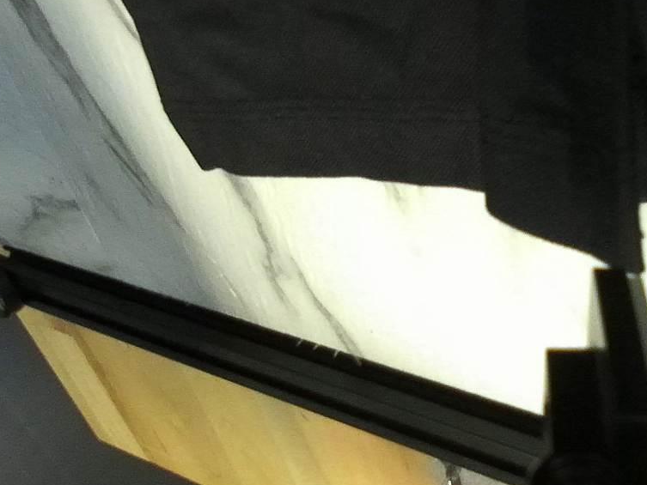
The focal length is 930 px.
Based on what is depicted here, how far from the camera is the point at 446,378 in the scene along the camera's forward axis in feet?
0.970

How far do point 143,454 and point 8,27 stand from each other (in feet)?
0.952

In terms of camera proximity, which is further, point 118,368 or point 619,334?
point 118,368

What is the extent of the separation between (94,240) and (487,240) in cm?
20.3

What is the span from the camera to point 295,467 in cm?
43.8

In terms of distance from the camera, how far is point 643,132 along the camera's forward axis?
18.2 cm

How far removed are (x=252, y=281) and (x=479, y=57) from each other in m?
0.161

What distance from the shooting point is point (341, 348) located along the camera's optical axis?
12.87 inches

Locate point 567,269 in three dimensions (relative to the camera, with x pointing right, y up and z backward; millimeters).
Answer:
(62, -7, -231)

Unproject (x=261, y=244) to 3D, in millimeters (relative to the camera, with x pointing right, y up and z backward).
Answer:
(-19, -1, -320)

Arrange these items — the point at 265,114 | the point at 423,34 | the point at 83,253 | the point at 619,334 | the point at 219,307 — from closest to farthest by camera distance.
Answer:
the point at 619,334, the point at 423,34, the point at 265,114, the point at 219,307, the point at 83,253

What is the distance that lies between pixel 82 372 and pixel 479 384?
30.6 cm

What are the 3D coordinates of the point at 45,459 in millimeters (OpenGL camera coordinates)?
(-168, -136, -613)

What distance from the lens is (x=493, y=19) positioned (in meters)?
0.190

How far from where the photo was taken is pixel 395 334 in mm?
300

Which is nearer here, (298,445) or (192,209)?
(192,209)

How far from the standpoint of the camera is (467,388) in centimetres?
29.2

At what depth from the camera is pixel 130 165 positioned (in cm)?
34.4

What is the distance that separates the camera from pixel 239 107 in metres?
0.273

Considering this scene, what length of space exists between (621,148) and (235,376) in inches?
8.68

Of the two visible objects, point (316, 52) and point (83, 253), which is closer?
point (316, 52)

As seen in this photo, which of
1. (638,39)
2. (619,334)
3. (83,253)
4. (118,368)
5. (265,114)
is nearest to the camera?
(619,334)

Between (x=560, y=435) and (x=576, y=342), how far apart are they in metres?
0.140
